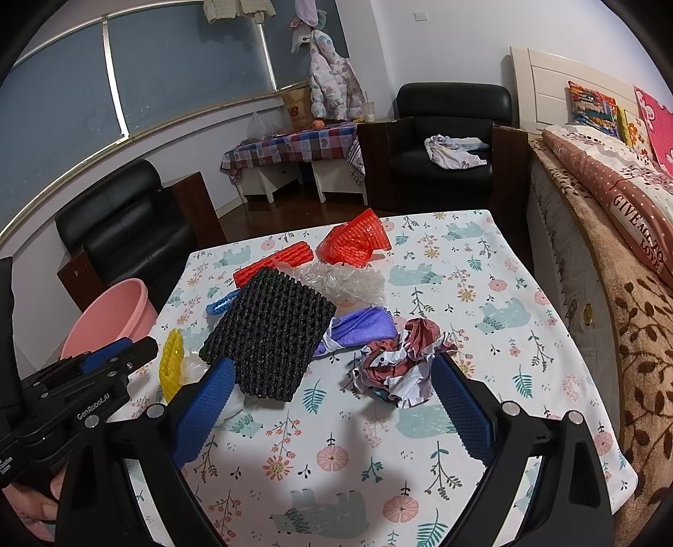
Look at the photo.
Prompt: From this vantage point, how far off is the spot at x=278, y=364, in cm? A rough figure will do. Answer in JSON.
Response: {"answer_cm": 18}

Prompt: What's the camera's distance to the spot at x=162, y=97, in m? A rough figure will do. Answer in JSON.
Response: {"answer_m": 1.22}

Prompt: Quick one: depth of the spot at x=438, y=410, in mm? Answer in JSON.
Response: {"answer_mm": 166}

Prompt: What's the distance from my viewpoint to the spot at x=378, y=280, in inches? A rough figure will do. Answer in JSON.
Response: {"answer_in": 9}

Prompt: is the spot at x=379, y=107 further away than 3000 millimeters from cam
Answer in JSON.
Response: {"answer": false}

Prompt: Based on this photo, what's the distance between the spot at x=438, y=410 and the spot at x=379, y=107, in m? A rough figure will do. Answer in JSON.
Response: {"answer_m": 2.00}

